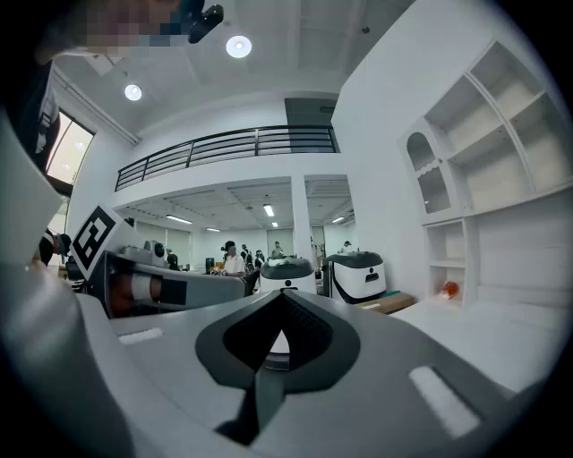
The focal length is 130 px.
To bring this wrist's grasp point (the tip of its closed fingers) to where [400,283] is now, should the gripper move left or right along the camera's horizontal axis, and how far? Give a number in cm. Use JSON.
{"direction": "right", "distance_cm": 114.7}

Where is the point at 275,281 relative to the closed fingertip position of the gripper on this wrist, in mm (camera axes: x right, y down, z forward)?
(-80, 388, 963)

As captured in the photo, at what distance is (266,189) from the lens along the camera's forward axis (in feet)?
9.88

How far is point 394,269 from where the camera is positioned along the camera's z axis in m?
1.16

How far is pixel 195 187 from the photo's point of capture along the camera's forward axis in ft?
6.95

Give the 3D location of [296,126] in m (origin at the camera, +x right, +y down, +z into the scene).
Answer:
(0.229, -2.124, 2.442)

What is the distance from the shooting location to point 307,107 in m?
3.33

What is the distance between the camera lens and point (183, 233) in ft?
15.81

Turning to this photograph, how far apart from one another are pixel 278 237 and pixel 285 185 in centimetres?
263.8

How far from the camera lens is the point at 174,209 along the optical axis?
10.945ft

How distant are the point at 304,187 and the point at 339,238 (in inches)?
144.11

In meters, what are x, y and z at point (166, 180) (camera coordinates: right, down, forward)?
(-2.417, -0.965, 2.123)

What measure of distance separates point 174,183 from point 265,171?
71.80 inches

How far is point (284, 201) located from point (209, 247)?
3.71 metres

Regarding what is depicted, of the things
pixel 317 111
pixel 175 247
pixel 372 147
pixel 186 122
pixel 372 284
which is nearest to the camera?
pixel 372 284

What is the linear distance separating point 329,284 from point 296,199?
1291 millimetres

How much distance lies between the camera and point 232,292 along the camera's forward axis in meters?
0.10

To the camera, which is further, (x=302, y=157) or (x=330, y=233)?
(x=330, y=233)

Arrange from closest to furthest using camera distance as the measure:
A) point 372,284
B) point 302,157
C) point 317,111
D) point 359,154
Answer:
1. point 372,284
2. point 359,154
3. point 302,157
4. point 317,111

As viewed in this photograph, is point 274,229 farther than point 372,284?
Yes

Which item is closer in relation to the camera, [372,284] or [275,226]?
[372,284]

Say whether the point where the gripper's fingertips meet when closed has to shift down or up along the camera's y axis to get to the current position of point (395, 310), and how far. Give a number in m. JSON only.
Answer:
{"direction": "down", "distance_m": 0.600}

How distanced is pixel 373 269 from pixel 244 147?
2.87 m

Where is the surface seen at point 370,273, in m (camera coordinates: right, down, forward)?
(0.800, 0.431, 1.130)

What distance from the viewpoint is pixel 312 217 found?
4832mm

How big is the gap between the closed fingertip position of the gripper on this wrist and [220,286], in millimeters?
48

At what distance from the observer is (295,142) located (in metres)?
2.42
